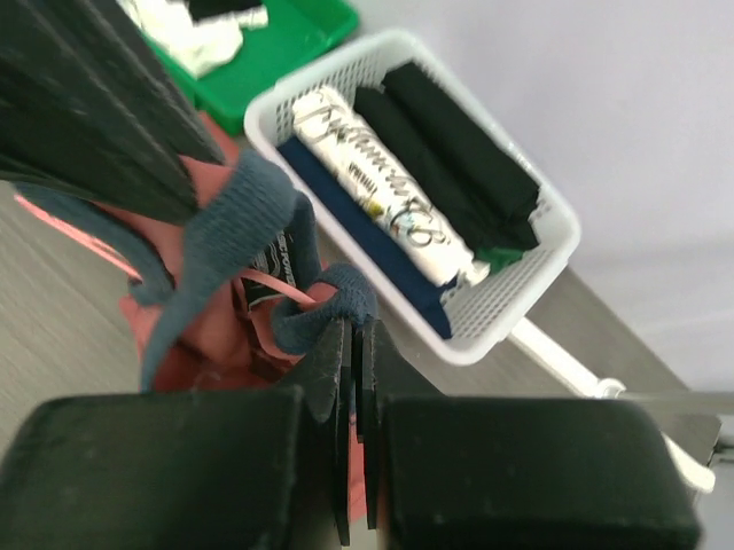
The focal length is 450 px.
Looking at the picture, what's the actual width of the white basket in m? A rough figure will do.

Close to 0.35 m.

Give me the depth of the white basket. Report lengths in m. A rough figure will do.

About 0.51 m from the camera.

